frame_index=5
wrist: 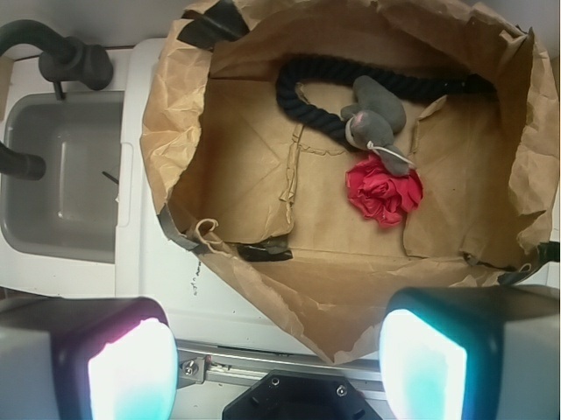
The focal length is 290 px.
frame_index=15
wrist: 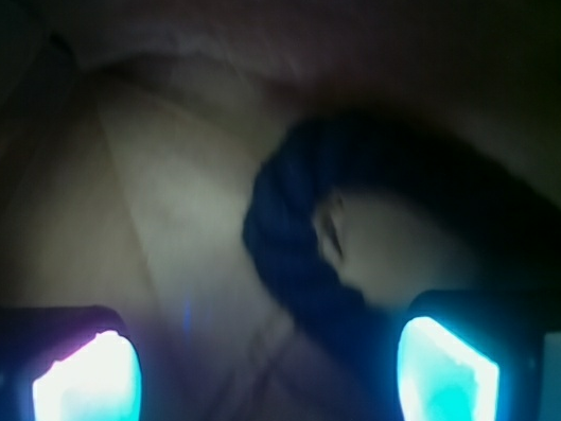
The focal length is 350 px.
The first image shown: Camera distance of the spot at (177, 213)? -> 0.144 metres
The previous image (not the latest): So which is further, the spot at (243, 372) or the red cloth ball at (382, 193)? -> the spot at (243, 372)
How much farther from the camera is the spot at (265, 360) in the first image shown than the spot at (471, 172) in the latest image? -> 0.160 metres
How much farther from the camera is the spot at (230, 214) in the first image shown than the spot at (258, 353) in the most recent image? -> 0.167 metres
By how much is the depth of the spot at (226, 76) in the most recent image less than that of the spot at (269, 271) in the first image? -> 0.135 metres
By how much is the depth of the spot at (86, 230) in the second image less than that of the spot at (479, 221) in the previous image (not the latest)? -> 0.144 metres
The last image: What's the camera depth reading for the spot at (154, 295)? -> 0.099 metres
